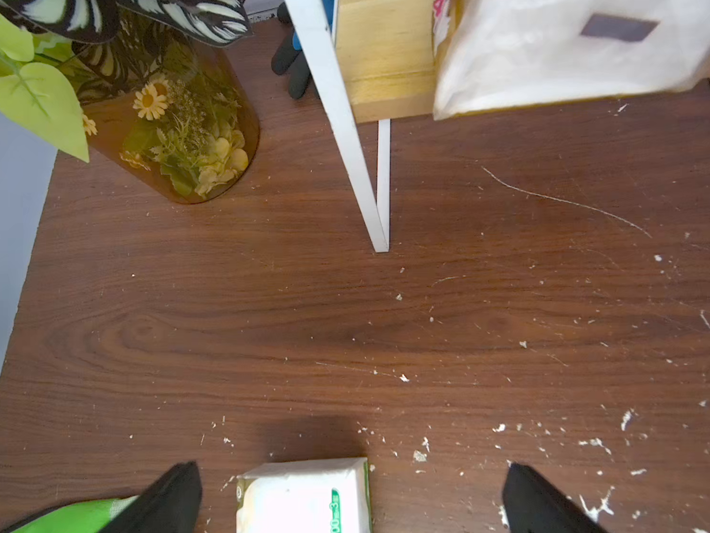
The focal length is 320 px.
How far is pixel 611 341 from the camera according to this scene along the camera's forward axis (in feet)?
0.815

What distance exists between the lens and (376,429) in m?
0.256

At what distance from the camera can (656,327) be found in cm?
24.6

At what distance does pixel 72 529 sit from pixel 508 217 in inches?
17.75

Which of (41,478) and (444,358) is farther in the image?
(41,478)

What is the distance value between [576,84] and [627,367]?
217 millimetres

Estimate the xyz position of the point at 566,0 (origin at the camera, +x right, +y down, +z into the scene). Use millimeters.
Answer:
(59, -69, 96)

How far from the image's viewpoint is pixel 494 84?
122mm

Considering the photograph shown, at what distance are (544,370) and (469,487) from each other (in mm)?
100

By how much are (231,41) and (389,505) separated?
1.007ft

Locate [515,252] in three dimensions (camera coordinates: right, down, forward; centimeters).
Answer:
(13.6, -1.0, 27.9)

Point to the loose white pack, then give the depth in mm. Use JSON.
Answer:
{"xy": [304, 507], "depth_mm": 198}

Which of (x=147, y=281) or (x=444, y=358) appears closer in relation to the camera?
(x=444, y=358)

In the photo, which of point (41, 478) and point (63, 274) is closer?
point (41, 478)

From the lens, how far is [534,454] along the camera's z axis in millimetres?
234

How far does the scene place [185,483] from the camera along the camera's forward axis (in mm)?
81

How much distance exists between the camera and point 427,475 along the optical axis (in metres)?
0.241

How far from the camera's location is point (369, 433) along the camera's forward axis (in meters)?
0.256
